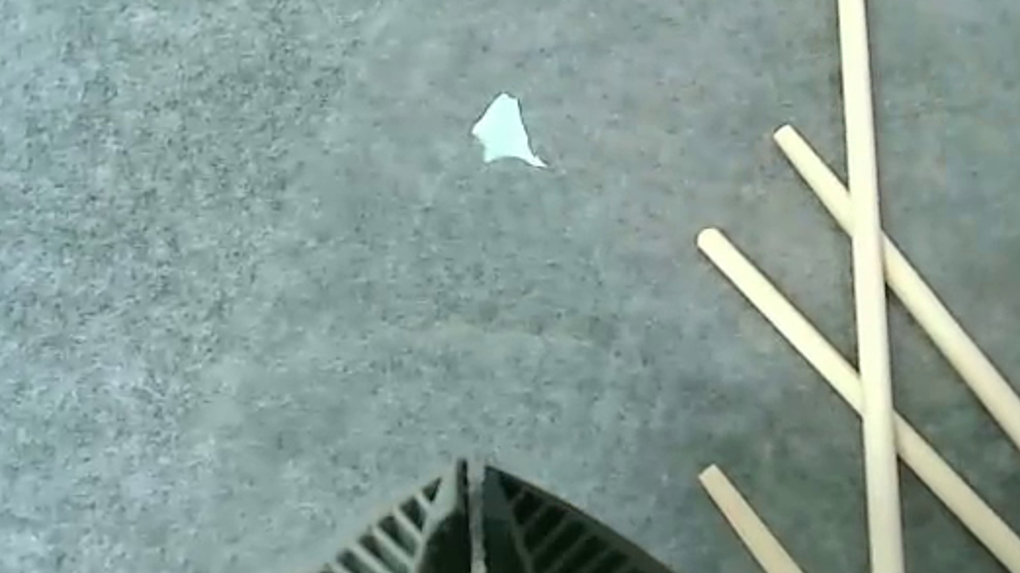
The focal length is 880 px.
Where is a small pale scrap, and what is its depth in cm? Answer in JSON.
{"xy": [503, 132], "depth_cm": 19.5}
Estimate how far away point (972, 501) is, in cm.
15.9
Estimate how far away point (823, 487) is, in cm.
16.6
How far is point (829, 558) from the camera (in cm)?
16.3
